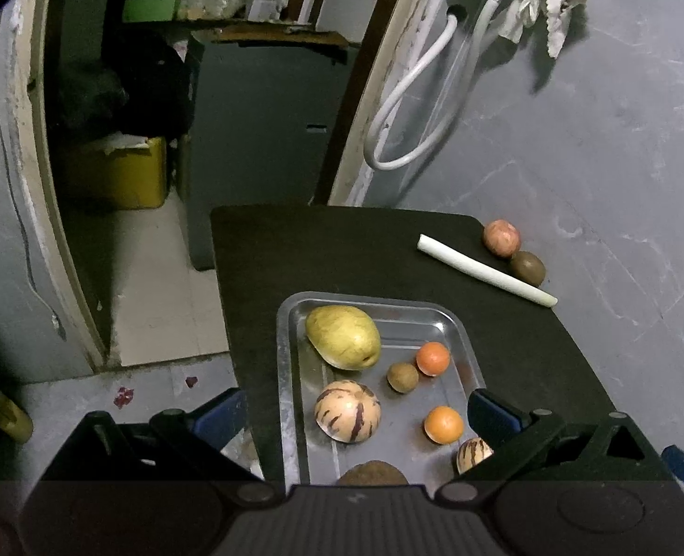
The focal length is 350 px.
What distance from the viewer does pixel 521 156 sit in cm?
53.2

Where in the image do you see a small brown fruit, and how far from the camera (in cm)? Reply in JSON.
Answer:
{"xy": [402, 376], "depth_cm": 30.4}

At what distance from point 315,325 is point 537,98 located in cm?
53.3

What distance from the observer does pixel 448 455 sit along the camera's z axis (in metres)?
0.279

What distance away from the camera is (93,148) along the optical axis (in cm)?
111.1

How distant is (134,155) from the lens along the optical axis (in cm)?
123.5

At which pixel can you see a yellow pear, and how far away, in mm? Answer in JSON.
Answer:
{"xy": [343, 336], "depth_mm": 286}

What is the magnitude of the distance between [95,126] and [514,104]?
1.474 metres

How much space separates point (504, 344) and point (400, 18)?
0.648 meters

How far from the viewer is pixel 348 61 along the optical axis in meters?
0.929

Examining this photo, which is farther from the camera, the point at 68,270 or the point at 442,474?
the point at 68,270

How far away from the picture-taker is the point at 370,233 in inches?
19.07

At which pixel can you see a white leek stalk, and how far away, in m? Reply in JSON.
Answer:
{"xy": [485, 276], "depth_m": 0.473}

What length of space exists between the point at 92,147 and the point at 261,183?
80.3 centimetres

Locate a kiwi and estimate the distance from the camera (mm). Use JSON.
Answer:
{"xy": [527, 268], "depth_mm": 492}

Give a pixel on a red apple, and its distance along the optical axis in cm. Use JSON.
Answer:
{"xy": [501, 237], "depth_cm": 52.7}

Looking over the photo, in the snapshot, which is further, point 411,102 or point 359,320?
point 411,102

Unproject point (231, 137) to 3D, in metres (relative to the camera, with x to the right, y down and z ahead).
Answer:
(-0.341, -0.435, 0.978)

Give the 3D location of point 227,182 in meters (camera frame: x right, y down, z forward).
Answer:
(-0.378, -0.322, 1.089)

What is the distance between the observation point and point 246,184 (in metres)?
1.123

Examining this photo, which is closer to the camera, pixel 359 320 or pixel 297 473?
pixel 297 473

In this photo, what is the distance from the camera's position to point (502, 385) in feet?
1.163

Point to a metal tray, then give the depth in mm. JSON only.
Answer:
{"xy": [289, 357], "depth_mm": 295}
